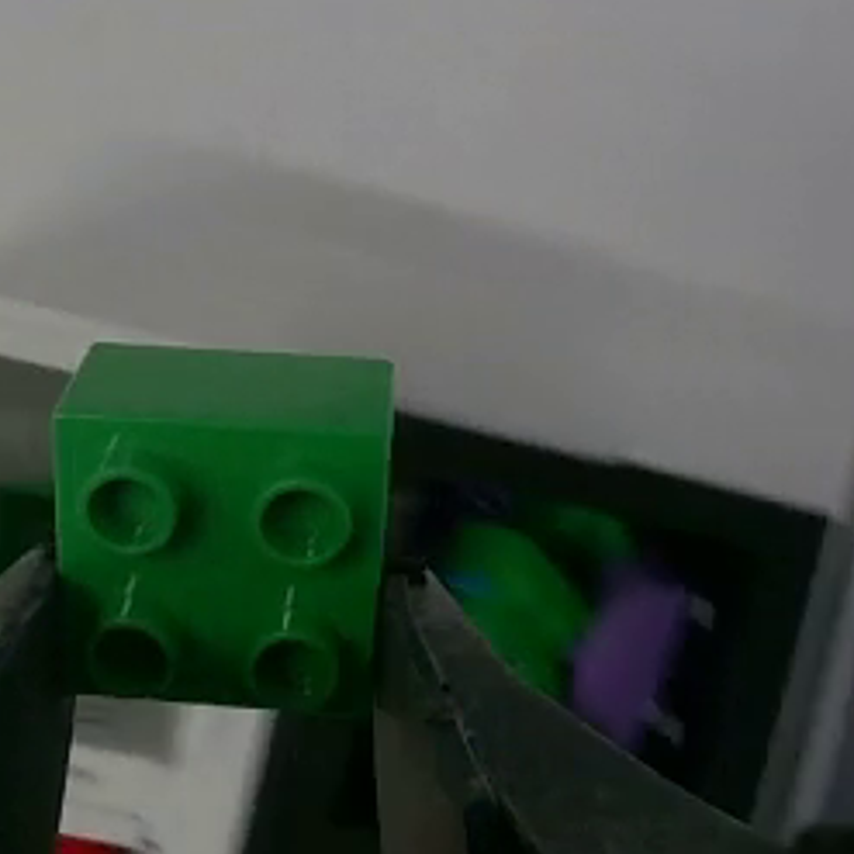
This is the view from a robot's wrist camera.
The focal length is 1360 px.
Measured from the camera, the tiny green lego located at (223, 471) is 13.3 cm away.
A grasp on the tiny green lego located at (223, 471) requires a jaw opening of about 3.2 cm.
